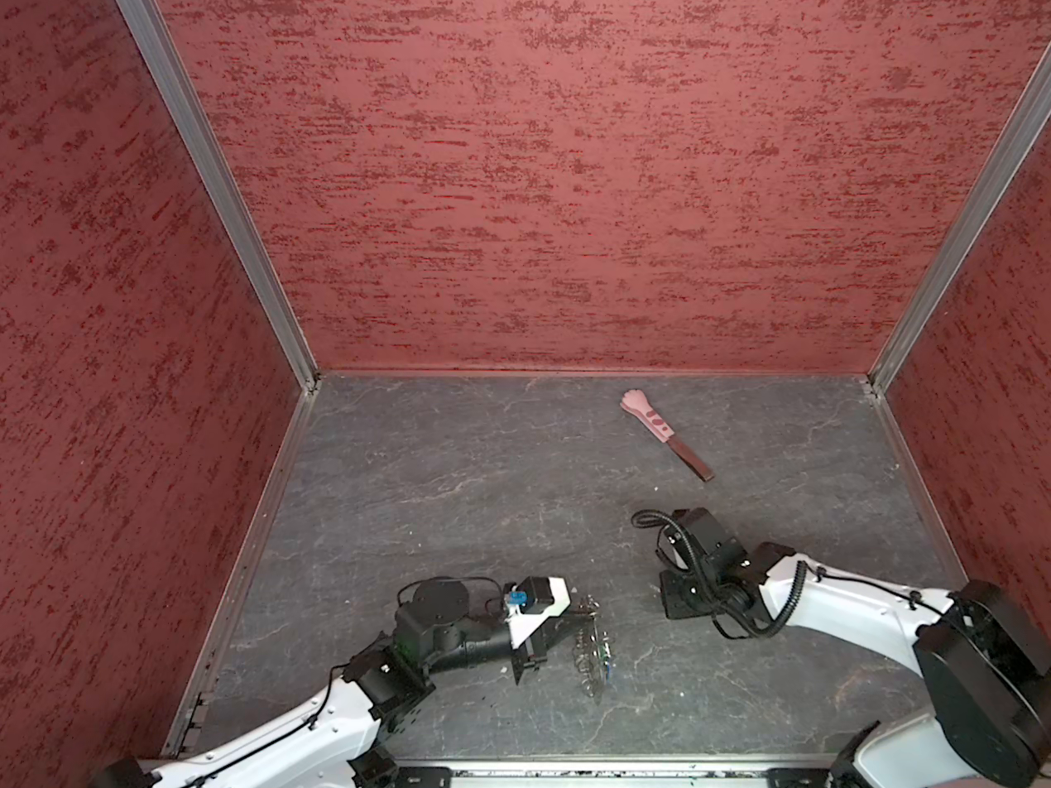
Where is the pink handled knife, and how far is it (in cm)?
(635, 401), 115.3 cm
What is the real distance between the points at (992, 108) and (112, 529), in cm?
132.5
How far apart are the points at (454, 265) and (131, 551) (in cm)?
64.8
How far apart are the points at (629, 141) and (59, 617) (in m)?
0.94
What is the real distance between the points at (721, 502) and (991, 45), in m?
0.76
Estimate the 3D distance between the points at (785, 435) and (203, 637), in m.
1.06
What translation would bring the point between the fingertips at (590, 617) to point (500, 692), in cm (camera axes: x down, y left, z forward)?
14.0, 12.2, 11.5
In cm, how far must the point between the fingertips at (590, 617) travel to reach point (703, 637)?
25.7
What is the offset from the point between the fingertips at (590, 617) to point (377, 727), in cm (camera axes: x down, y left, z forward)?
6.2, 21.1, -14.5
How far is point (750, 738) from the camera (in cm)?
80.5
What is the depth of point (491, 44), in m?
0.80
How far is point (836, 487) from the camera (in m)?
1.07
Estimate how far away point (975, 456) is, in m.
1.00
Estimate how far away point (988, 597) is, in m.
0.48
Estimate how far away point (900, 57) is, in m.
0.82
